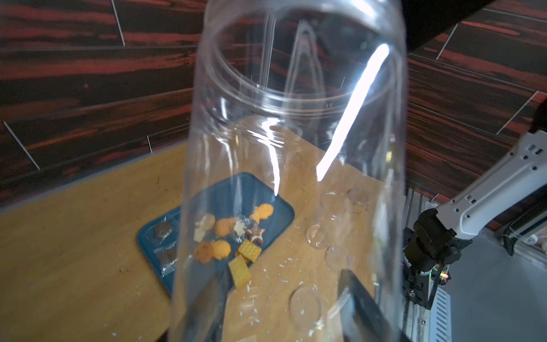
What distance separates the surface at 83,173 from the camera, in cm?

Estimated at 47.6 centimeters.

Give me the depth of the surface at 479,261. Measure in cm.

Its depth is about 52.5 centimeters.

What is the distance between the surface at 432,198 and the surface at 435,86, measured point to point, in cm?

My estimate is 36.5 centimeters.

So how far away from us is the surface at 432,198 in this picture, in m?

0.694 meters or so.

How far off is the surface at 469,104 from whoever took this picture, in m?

It's roughly 0.537 meters from the lens.

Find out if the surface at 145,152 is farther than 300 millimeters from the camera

Yes.

